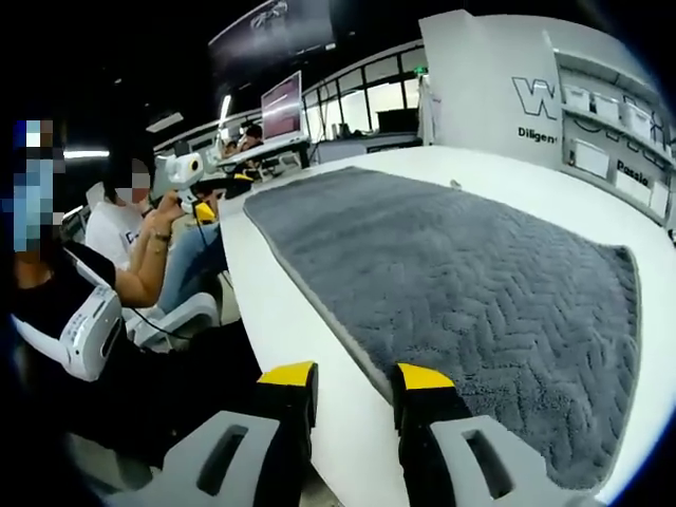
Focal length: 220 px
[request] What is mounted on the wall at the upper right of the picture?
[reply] White shelves holding pale containers are at the upper right.
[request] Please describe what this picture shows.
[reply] A gripper with yellow-tipped jaws is held near a white table on which a grey textured cloth is spread, with people seated along the left side and white shelves against the wall on the right.
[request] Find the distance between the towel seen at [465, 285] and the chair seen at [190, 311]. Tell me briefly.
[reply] Roughly 59.0 centimeters.
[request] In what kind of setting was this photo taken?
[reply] The photo was taken indoors, in a large room resembling an office or workshop.
